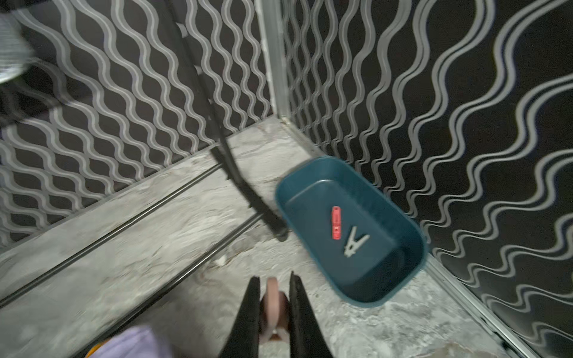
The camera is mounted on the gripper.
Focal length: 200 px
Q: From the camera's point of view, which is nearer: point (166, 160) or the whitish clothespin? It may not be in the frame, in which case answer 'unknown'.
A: whitish clothespin
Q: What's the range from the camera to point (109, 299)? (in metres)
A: 0.383
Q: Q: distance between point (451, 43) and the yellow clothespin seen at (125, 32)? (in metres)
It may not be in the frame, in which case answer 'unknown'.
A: unknown
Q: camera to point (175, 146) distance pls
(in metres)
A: 0.619
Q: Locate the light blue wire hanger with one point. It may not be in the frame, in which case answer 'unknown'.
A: unknown
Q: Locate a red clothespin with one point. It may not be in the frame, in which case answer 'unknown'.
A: (335, 223)
